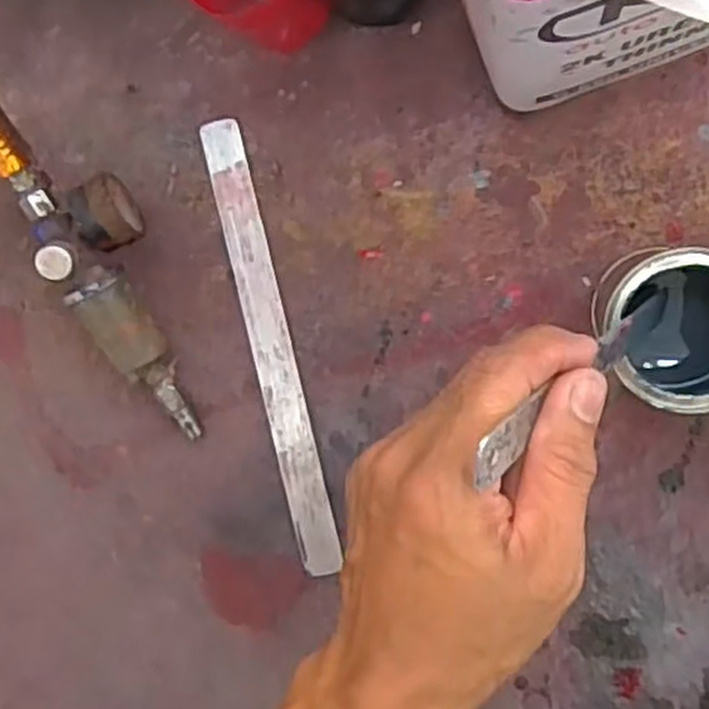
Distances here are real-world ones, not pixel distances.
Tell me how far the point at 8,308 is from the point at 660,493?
0.422m

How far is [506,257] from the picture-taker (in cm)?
45.8

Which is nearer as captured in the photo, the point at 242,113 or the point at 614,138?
the point at 614,138

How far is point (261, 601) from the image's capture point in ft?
1.685

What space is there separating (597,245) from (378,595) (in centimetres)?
26.6

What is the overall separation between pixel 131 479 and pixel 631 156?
0.370m

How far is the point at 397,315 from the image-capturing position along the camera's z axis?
0.477 m

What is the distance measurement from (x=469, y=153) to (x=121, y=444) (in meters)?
0.288

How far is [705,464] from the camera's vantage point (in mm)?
449

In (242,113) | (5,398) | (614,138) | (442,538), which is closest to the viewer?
(442,538)

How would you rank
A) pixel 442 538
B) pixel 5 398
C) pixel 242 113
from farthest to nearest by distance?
pixel 5 398
pixel 242 113
pixel 442 538

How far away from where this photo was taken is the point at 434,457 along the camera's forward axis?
0.250 metres

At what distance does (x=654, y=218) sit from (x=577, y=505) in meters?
0.241

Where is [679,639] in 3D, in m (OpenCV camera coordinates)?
(0.193, 0.167, 0.463)

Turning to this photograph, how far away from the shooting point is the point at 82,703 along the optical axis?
1.824 ft

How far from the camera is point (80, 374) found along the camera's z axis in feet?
1.715

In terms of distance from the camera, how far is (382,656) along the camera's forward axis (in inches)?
10.44

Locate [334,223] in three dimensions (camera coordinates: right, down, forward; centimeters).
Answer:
(-1.1, -8.1, 47.7)

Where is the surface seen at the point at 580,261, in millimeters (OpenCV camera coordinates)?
(133, -55, 451)

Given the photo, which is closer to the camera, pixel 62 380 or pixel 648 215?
pixel 648 215

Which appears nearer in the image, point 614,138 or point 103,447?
point 614,138

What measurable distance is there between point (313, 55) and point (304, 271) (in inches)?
5.10

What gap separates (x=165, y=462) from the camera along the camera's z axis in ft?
1.710
